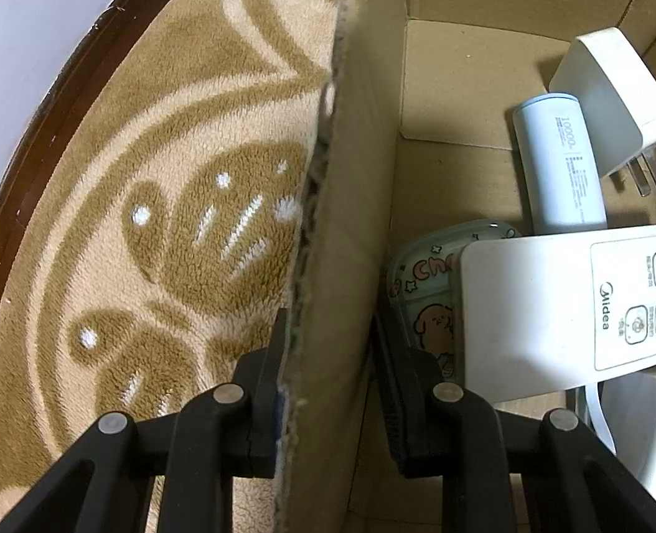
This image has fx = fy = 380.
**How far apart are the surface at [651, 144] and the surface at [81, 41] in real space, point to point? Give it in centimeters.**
They're about 108.0 cm apart.

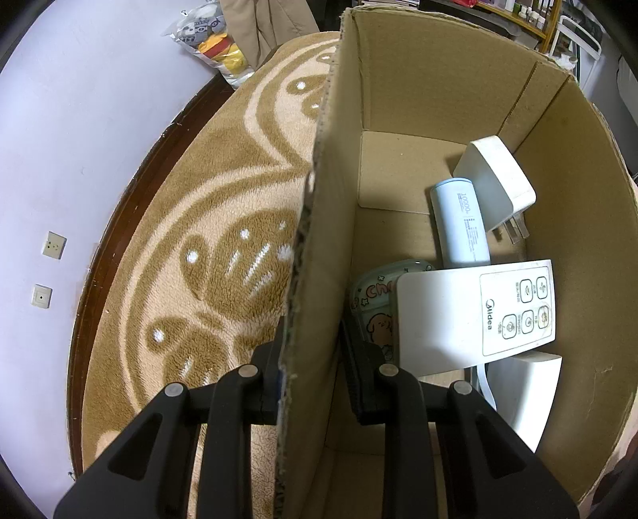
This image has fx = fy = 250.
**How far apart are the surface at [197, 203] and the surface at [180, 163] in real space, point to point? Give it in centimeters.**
They're about 7.5 cm apart.

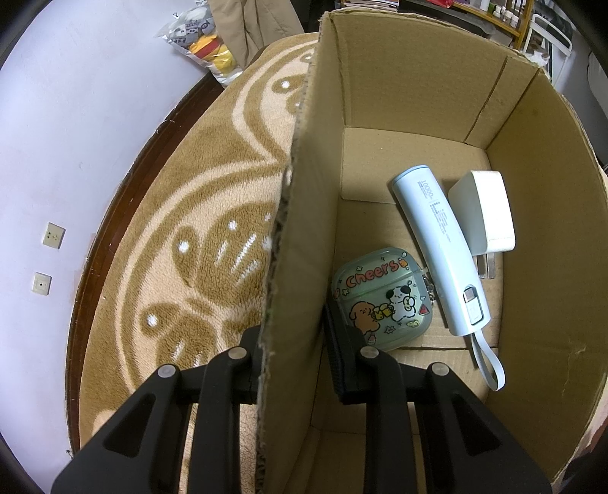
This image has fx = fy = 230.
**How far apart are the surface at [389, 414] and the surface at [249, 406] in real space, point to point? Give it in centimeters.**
They're about 12.9 cm apart.

